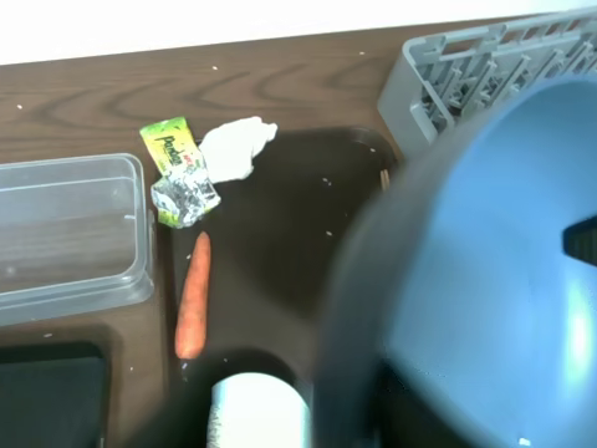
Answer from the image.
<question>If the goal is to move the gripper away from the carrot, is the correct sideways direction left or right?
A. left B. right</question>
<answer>B</answer>
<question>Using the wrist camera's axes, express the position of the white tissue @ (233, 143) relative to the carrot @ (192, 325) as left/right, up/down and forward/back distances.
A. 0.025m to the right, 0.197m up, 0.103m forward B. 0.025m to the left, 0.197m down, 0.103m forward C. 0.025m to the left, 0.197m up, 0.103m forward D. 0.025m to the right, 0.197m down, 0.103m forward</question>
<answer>A</answer>
